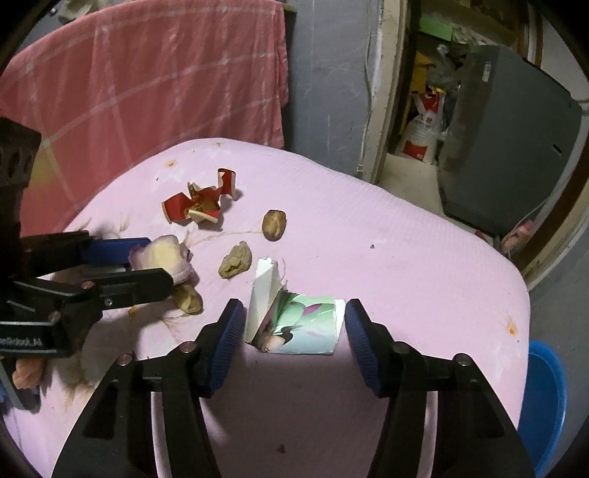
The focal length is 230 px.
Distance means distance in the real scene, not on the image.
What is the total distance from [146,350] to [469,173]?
1.07 metres

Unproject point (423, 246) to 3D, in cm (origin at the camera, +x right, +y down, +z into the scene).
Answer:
(9.8, 0.1, 14.9)

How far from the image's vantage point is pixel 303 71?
0.46m

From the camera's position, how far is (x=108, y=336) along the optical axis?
0.309 feet

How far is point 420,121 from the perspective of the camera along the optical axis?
3.464 feet

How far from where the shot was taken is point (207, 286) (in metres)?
0.13

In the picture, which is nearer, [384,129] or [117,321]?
[117,321]

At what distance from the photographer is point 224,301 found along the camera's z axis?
0.410 ft

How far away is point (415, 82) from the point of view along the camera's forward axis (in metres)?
0.92

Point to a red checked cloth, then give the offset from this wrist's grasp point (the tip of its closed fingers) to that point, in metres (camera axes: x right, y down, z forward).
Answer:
[147, 81], offset (-0.195, -0.257, 0.067)

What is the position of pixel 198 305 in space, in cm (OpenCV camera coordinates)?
(-5.4, 3.5, 12.1)

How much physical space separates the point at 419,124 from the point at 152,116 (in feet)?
4.56

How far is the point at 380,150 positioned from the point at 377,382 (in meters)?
0.63

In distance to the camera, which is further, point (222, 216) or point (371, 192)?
point (371, 192)

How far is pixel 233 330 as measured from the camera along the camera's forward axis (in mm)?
96

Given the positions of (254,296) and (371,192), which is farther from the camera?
(371,192)

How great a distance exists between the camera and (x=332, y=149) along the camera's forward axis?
0.60 metres

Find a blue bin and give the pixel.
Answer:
(545, 405)

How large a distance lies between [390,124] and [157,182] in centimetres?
59.8
